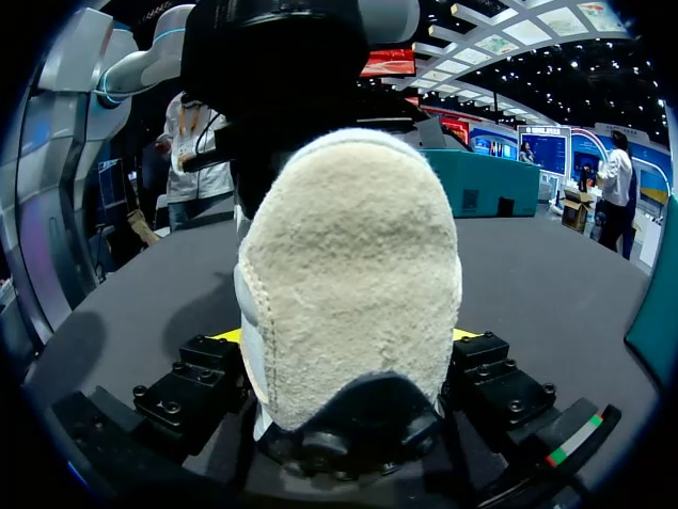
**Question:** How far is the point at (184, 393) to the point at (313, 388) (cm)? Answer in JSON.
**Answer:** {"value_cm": 4.1}

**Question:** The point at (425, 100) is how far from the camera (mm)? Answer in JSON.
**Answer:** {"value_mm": 4701}

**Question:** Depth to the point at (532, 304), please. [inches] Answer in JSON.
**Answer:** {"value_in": 6.1}

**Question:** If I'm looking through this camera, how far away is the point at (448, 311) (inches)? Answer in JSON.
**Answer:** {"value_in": 2.2}

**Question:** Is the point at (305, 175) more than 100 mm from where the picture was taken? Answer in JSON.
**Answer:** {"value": false}

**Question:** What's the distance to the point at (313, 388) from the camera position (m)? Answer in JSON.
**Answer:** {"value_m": 0.052}

